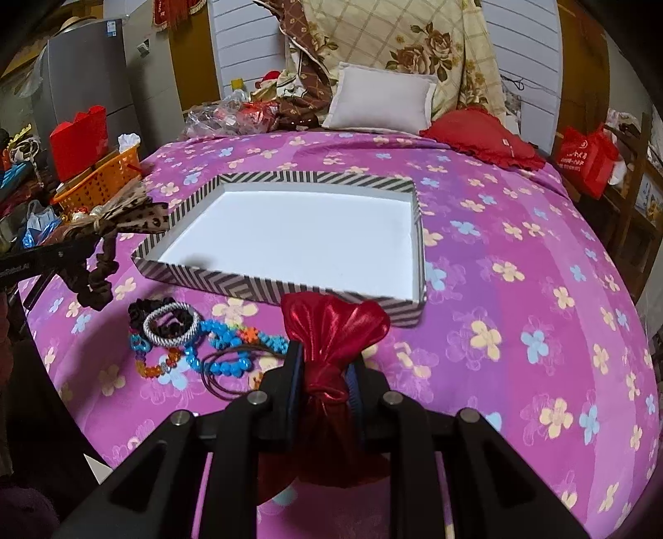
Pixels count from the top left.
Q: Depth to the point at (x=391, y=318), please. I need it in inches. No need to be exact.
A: 8 in
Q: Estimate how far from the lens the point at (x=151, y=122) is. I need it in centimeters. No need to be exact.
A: 125 cm
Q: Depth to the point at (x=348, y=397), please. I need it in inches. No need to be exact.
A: 4 in
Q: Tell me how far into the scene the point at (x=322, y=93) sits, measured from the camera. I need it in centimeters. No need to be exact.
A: 82 cm
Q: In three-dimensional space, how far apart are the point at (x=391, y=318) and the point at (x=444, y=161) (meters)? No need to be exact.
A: 0.49 m
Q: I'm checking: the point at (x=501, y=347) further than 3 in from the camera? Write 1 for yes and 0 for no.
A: 1
